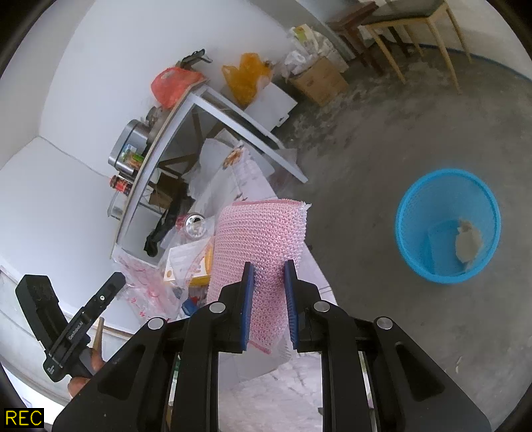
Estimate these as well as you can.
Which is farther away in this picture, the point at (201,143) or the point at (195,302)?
the point at (201,143)
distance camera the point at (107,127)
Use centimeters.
144 centimeters
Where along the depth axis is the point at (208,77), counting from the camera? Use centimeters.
150 centimeters
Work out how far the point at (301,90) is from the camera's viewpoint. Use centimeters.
116 centimeters
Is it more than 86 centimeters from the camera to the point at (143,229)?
yes
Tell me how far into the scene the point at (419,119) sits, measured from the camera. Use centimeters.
62 centimeters
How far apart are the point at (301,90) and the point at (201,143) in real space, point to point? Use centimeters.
94 centimeters
